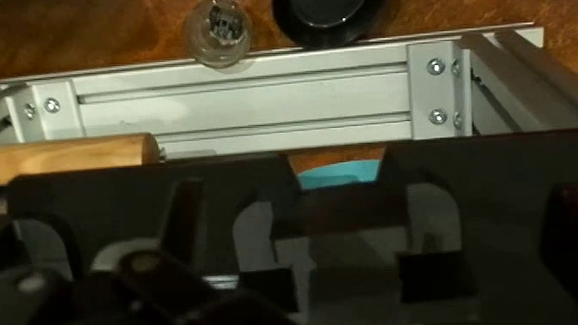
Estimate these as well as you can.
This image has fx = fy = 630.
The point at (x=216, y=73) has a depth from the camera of 49.7 centimeters.
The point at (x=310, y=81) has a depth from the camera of 49.5 centimeters.
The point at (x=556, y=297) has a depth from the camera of 29.4 centimeters.
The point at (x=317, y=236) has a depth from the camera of 24.5 centimeters.
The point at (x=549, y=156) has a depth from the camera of 27.1 centimeters.
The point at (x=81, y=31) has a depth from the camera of 53.3 centimeters.
